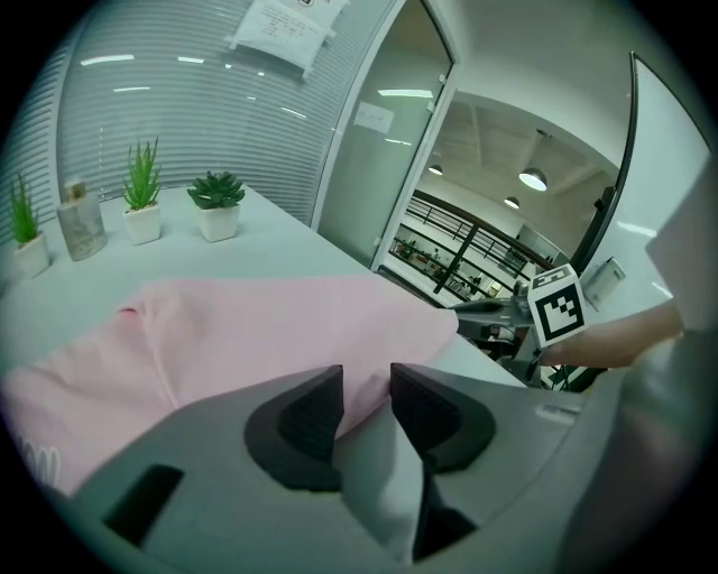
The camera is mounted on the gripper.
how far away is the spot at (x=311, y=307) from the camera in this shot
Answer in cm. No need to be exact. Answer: 14 cm
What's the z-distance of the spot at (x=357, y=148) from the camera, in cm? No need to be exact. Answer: 91 cm
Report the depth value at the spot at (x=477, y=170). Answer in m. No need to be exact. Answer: 3.12 m
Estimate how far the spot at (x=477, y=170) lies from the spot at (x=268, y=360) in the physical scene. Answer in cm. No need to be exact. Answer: 489 cm
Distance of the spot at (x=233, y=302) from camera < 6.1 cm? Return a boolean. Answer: False
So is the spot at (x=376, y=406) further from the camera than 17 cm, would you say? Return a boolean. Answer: False
